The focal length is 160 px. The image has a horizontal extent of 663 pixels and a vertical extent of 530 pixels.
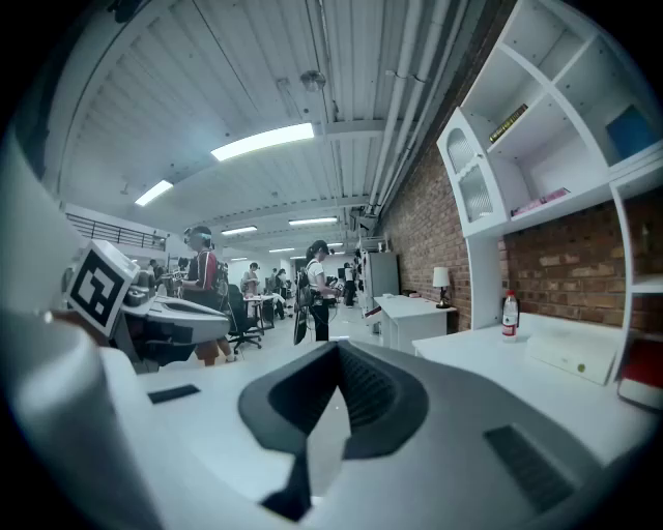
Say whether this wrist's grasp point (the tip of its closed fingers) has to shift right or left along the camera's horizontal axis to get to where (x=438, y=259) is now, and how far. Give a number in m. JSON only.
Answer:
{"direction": "right", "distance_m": 1.103}

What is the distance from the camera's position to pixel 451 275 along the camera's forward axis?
1.291 meters

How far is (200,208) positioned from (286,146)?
298.0 cm

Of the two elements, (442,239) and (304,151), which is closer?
(442,239)

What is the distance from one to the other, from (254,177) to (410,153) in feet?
8.460

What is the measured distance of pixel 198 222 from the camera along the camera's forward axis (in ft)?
12.374

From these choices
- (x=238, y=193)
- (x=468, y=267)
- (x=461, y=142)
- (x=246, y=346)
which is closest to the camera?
(x=461, y=142)

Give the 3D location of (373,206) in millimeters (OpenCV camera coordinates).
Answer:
(801, -1257, 3203)

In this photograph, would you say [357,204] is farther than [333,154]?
Yes

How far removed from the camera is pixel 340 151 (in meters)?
2.070

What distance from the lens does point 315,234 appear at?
4.355 meters

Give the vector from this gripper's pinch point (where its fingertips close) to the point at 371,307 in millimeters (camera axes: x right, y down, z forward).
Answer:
(683, 778, 2801)

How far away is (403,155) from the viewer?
169.2cm

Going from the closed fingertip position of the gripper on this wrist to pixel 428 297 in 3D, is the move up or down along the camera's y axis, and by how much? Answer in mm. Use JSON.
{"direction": "down", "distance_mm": 358}

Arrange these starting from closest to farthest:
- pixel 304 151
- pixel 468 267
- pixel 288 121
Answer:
pixel 468 267
pixel 288 121
pixel 304 151

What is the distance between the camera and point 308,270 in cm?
164.4

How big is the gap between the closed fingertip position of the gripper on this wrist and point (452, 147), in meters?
1.122

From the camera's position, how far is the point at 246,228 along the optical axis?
155.73 inches

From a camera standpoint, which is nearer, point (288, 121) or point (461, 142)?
point (461, 142)

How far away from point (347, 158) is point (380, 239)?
1.845 m

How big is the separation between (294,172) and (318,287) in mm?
2145

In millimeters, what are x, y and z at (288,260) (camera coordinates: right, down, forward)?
(-1378, -129, 4407)

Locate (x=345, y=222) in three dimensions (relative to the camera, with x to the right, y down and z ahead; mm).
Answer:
(261, -1201, 4288)

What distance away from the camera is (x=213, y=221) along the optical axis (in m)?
3.803

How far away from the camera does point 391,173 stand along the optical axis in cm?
202.6

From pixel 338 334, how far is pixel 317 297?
1663mm

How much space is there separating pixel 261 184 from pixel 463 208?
3210mm
